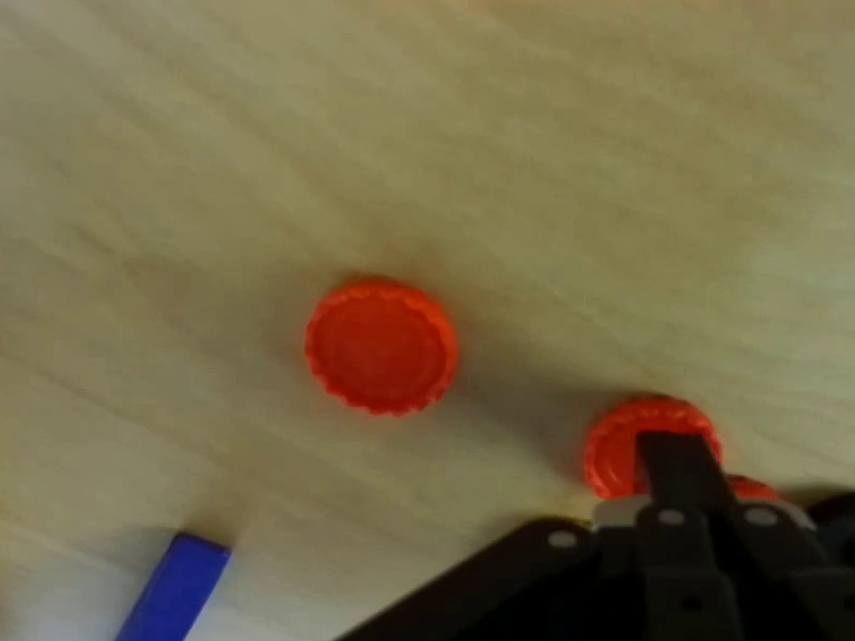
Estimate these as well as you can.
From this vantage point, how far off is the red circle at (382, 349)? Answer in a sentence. In this image, the depth of the red circle at (382, 349) is roughly 0.162 meters.
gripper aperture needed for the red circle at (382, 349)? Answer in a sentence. To grasp the red circle at (382, 349), the gripper must open about 0.031 meters.
